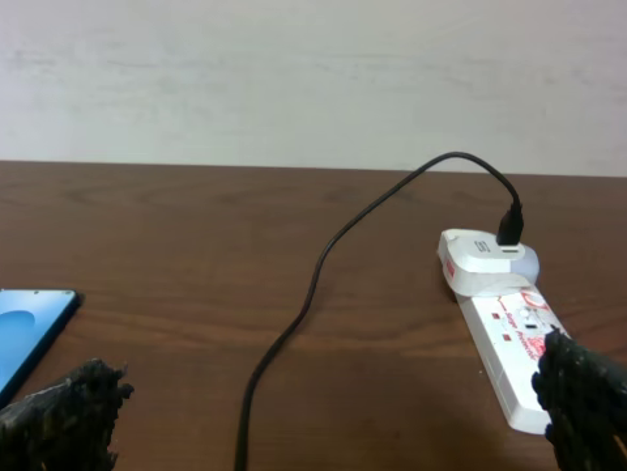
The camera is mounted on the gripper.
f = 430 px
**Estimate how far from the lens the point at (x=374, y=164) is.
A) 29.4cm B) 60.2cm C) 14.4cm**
B

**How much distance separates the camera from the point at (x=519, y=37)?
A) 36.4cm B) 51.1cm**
B

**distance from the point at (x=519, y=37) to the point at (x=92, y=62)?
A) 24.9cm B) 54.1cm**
B

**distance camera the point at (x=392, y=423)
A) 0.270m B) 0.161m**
A

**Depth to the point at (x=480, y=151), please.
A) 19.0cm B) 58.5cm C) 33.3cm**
B

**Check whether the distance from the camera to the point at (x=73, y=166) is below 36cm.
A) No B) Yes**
A

